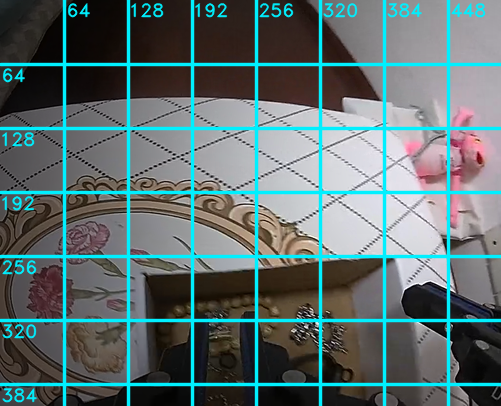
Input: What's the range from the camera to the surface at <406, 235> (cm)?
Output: 30.7
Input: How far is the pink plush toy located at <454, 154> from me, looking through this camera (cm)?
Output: 67.2
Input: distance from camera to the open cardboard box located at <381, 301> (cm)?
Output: 21.3
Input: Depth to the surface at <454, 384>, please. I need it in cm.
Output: 23.1
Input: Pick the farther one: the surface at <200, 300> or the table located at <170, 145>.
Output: table located at <170, 145>
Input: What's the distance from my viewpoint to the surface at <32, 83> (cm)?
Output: 87.4
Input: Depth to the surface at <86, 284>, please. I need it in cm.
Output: 20.8
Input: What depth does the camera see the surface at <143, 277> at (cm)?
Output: 15.5
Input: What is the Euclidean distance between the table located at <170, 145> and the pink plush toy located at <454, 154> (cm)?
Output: 74.2
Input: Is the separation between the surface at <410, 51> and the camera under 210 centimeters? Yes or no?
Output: yes
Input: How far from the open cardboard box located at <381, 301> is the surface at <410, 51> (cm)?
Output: 103.4
